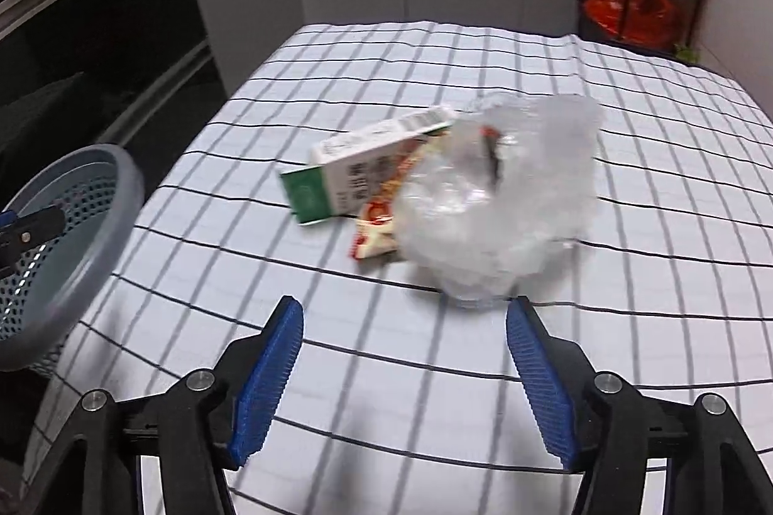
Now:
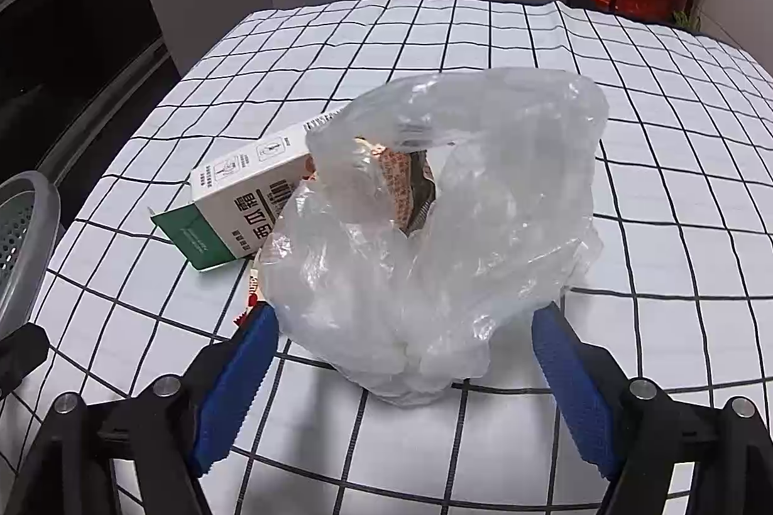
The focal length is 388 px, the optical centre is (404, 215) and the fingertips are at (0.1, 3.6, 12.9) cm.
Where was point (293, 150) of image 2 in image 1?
[396, 135]
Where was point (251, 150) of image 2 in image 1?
[360, 133]
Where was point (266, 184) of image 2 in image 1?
[374, 157]
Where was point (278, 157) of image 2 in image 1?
[385, 139]
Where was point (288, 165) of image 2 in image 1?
[393, 145]
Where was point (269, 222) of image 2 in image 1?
[368, 187]
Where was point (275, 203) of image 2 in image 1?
[376, 172]
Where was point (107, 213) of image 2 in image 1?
[198, 181]
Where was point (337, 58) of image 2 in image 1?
[394, 72]
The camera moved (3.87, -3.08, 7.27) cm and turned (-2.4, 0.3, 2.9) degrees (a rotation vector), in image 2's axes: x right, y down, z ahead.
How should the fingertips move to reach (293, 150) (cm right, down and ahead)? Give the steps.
In image 1: (396, 135)
Lens distortion: small
With the camera's turn undone = (396, 135) rotated by (2.4, -0.3, -2.9) degrees = (389, 118)
Disparity in x = 389 - 293 = 96 px
Pixels from centre = 389 - 404 = -15 px
Depth = (focal length × move right - pixels from centre × move ahead) / disparity = (388 × 3.87 - (-15) × 7.27) / 96 = (1501.56 - (-109.05)) / 96 = 1610.61 / 96 = 16.8 cm
Right of the camera ≈ -5.0 cm
Down from the camera ≈ -2.9 cm
Offset = (right, down, depth) - fingertips = (-5.0, -2.9, 16.8) - (0.1, 3.6, 12.9) = (-5.1, -6.5, 3.9) cm
Would closing now pinch that exact spot? no
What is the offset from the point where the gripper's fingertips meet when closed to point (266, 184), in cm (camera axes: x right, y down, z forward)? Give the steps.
In image 1: (374, 157)
Lens distortion: small
With the camera's turn undone = (374, 157) rotated by (2.4, -0.3, -2.9) degrees = (368, 142)
Disparity in x = 368 - 266 = 102 px
Pixels from centre = 368 - 404 = -36 px
Depth = (focal length × move right - pixels from centre × move ahead) / disparity = (388 × 3.87 - (-36) × 7.27) / 102 = (1501.56 - (-261.72)) / 102 = 1763.28 / 102 = 17.3 cm
Right of the camera ≈ -6.5 cm
Down from the camera ≈ -1.5 cm
Offset = (right, down, depth) - fingertips = (-6.5, -1.5, 17.3) - (0.1, 3.6, 12.9) = (-6.6, -5.1, 4.4) cm
Would closing now pinch that exact spot? no
